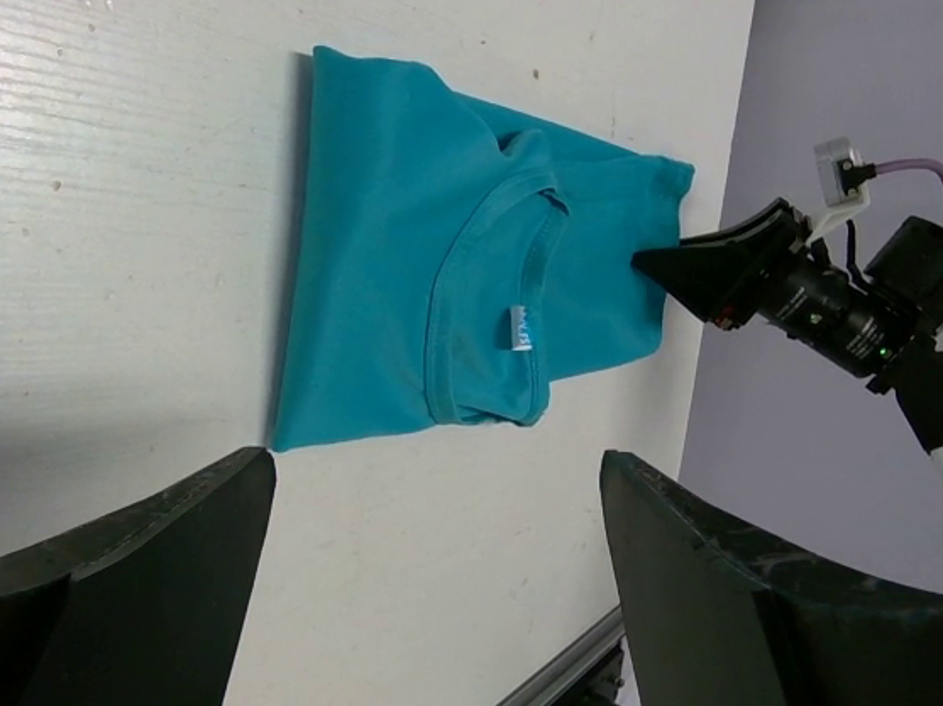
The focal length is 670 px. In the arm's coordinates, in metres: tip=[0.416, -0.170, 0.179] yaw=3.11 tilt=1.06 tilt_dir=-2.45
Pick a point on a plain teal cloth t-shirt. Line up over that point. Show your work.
Plain teal cloth t-shirt: pixel (473, 231)
Where the gripper would land: (98, 366)
Error right in the picture ≈ 0.177 m
Error up in the picture ≈ 0.044 m
Picture right, in the arm's axes = (cos(yaw), sin(yaw)) = (cos(3.11), sin(3.11)) = (-1.000, 0.032)
Picture up, in the arm's axes = (-sin(yaw), cos(yaw)) = (-0.032, -1.000)
Move = error right × picture right + error up × picture up = 0.177 × (-1.000, 0.032) + 0.044 × (-0.032, -1.000) = (-0.178, -0.038) m
New position = tip + move = (0.416, -0.170) + (-0.178, -0.038) = (0.238, -0.208) m
Distance to move = √((-0.178)² + (-0.038)²) = 0.182 m
Lined up to begin with (within 0.02 m)? 0.182 ≥ 0.02, so no
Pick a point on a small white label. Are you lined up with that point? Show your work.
Small white label: pixel (522, 332)
Where the gripper would land: (98, 366)
Error right in the picture ≈ 0.224 m
Error up in the picture ≈ -0.017 m (as if seen from straight overhead; perspective puts the point's pixel above the landing spot)
Picture right, in the arm's axes = (cos(yaw), sin(yaw)) = (cos(3.11), sin(3.11)) = (-1.000, 0.032)
Picture up, in the arm's axes = (-sin(yaw), cos(yaw)) = (-0.032, -1.000)
Move = error right × picture right + error up × picture up = 0.224 × (-1.000, 0.032) + (-0.017) × (-0.032, -1.000) = (-0.223, 0.024) m
New position = tip + move = (0.416, -0.170) + (-0.223, 0.024) = (0.193, -0.146) m
Distance to move = √((-0.223)² + 0.024²) = 0.224 m
Lined up (within 0.02 m)? 0.224 ≥ 0.02, so no
